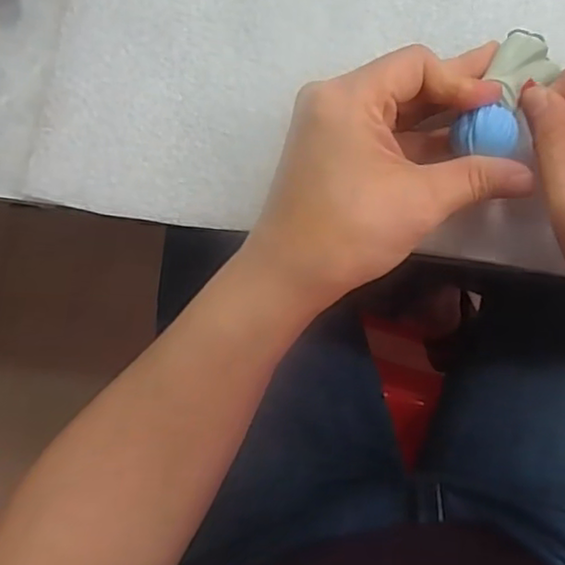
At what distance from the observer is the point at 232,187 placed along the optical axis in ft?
0.915

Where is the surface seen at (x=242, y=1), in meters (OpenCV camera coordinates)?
(-0.018, -0.127, 0.277)

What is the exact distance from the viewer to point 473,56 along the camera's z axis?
246 millimetres

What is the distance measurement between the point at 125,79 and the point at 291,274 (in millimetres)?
123

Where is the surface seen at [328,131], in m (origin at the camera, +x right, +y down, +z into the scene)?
(0.016, -0.053, 0.216)

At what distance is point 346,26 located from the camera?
274mm

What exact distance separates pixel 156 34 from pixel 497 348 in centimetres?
35.6

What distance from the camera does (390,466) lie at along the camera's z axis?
49.9cm

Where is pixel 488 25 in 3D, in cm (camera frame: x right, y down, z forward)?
(9.5, -11.8, 26.9)

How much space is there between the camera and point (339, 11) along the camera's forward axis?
0.274 m

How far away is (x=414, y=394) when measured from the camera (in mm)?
611

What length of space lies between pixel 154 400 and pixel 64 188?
0.097 metres

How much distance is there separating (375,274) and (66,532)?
0.153 meters

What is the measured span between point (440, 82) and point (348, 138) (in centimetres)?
4.3

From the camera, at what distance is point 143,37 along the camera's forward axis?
0.918ft

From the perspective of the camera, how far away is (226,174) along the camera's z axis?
0.279 metres

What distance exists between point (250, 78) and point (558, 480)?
0.358 meters

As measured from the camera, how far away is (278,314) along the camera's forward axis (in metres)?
0.237
